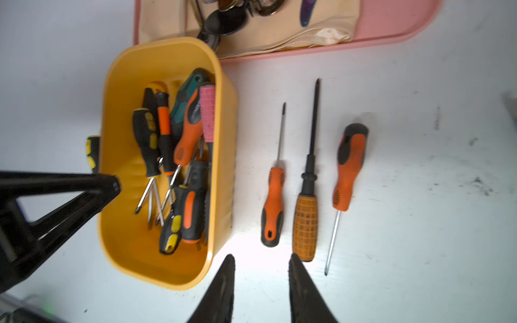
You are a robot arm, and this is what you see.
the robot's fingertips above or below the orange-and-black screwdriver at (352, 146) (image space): below
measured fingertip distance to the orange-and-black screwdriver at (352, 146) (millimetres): 138
